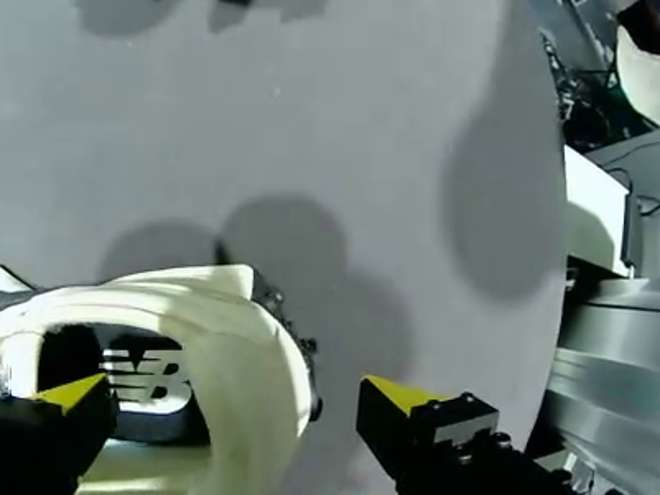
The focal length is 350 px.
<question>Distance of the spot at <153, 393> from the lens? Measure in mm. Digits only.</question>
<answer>126</answer>
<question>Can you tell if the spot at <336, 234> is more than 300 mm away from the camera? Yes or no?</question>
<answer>no</answer>
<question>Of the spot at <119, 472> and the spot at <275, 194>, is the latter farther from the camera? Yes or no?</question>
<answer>yes</answer>
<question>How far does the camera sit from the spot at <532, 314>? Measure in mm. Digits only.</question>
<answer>234</answer>
